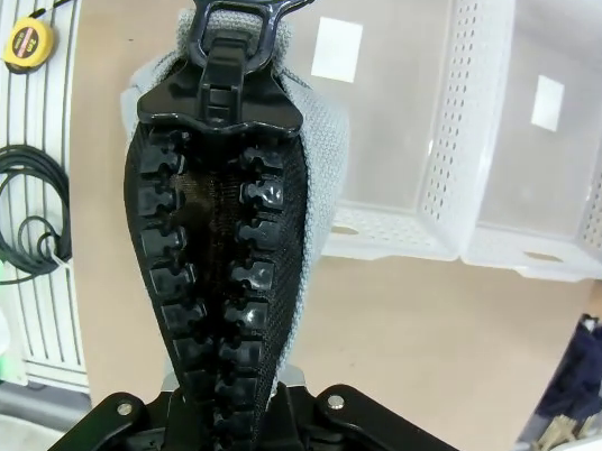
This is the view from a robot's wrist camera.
Camera-to-pouch located at <215, 224> range in cm? Digits only. 8.5
Need depth of the spot at pixel <276, 221> from the camera. Give it in cm. Digits only. 8.0
Depth to the yellow tape measure located at <29, 42>, please. Give it in cm. Digits only. 34.4
Give me the range from the camera to the spot at pixel <43, 119>. Give it in cm. Digits only. 39.1
From where this photo was taken, how far away is the spot at pixel <245, 20> in cm? Digits only. 9.8
Is the distance from the camera to the spot at pixel <366, 139> greater than the distance to the spot at pixel <38, 401>? no
Compare the spot at pixel <184, 156> with the spot at pixel <90, 68>: which one is closer to the camera? spot at pixel <184, 156>
